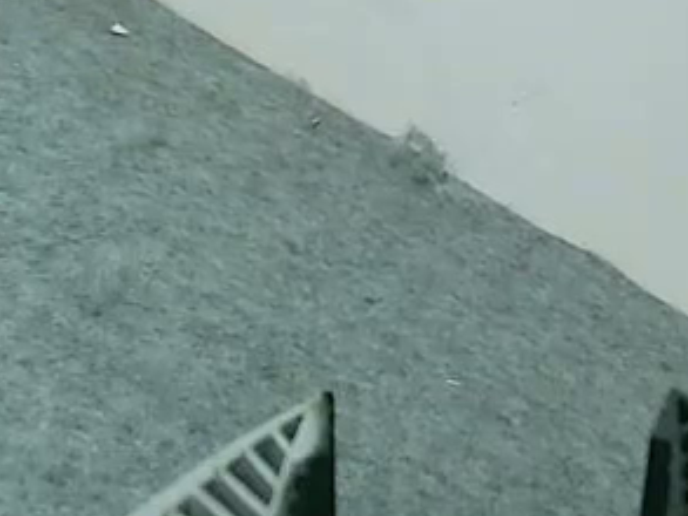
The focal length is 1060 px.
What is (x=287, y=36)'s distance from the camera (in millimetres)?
531

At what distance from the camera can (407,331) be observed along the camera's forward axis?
394mm

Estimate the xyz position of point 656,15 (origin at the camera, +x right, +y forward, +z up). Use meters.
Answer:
(0.132, 0.438, 0.103)

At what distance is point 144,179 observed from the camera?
421 millimetres

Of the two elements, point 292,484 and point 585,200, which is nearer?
point 292,484

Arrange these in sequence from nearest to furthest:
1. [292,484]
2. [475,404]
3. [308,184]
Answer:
1. [292,484]
2. [475,404]
3. [308,184]

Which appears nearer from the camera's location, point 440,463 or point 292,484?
point 292,484

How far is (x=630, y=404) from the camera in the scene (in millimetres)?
401

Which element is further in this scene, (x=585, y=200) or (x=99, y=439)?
(x=585, y=200)

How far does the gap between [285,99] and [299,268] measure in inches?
5.53

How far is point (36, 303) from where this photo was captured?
344mm

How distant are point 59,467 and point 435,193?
0.245m

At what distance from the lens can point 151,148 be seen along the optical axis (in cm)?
44.1

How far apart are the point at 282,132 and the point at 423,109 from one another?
70mm

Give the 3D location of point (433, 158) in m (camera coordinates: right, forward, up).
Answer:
(0.042, 0.497, 0.047)

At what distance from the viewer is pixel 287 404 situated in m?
0.340

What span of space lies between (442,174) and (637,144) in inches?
3.65

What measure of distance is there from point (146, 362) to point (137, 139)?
0.135m

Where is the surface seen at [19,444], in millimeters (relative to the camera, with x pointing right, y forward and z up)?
(-86, 297, -50)

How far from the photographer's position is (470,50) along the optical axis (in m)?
0.485

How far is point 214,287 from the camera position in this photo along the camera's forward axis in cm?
37.8

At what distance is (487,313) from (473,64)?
13.0cm

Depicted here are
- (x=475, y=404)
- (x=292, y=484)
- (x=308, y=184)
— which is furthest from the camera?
(x=308, y=184)
